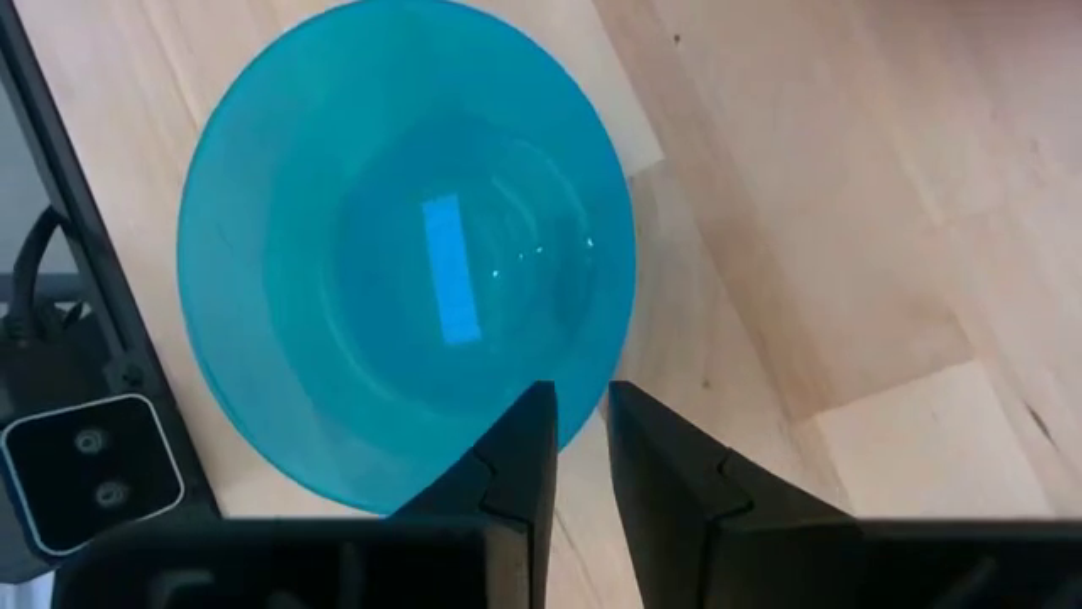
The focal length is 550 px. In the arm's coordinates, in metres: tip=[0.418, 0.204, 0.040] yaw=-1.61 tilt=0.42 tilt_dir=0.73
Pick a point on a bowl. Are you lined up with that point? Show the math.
Bowl: at (408, 254)
Going straight down, the gripper lands at: (626, 361)
Offset right in the picture ≈ -0.066 m
Offset up in the picture ≈ 0.031 m
Picture right, in the arm's axes = (cos(yaw), sin(yaw)) = (cos(-1.61), sin(-1.61)) = (-0.039, -0.999)
Picture up, in the arm's axes = (-sin(yaw), cos(yaw)) = (0.999, -0.039)
Move = offset right × picture right + offset up × picture up = -0.066 × (-0.039, -0.999) + 0.031 × (0.999, -0.039) = (0.034, 0.065) m
Goal = tip + move = (0.418, 0.204) + (0.034, 0.065) = (0.452, 0.269) m
Length of the move = √(0.034² + 0.065²) = 0.073 m
Lined up (within 0.02 m)? 0.073 ≥ 0.02, so no
